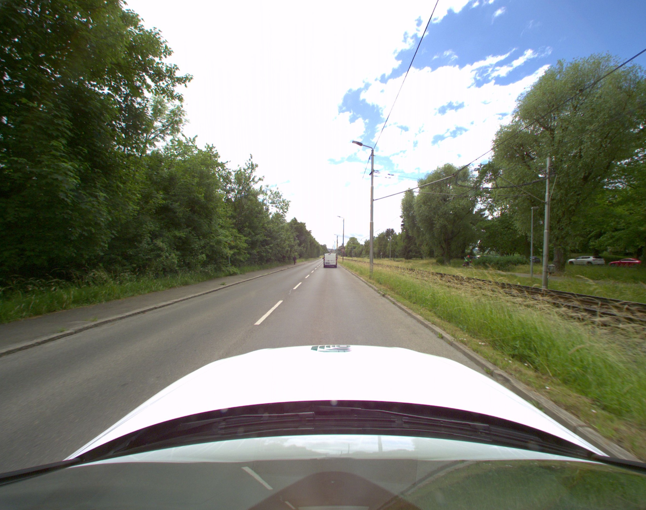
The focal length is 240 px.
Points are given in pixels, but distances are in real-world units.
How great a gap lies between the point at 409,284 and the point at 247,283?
9.35m

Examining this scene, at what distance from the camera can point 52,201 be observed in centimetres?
621

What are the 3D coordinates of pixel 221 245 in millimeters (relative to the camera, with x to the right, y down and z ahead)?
(-6848, -500, 15682)

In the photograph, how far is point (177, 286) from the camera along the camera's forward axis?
11.4 meters

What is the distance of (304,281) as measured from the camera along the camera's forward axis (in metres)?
14.6

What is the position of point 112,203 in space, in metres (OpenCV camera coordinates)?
(-7.37, -1.71, 8.28)

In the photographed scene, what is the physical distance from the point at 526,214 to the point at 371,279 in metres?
20.0

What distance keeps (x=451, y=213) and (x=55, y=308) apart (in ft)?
143

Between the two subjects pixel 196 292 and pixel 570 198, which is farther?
pixel 570 198

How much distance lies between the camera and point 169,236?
463 inches

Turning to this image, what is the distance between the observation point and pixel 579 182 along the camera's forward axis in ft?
61.6

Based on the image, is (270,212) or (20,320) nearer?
(20,320)

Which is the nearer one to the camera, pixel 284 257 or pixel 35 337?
pixel 35 337

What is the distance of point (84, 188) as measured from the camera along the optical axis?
7192 millimetres

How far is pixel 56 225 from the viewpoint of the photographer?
24.7 feet

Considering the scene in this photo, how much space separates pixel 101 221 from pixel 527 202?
2879 cm

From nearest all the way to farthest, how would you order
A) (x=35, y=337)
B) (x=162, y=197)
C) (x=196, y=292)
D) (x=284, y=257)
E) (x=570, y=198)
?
1. (x=35, y=337)
2. (x=196, y=292)
3. (x=162, y=197)
4. (x=570, y=198)
5. (x=284, y=257)

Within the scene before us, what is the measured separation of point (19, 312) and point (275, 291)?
6807mm

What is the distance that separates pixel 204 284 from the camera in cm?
1250

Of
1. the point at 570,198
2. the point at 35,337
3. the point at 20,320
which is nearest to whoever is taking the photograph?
the point at 35,337

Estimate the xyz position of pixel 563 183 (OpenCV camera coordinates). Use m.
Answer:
(19.90, -5.87, 20.39)

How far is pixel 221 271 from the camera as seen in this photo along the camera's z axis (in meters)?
16.2

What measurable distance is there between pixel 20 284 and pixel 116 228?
10.9 ft
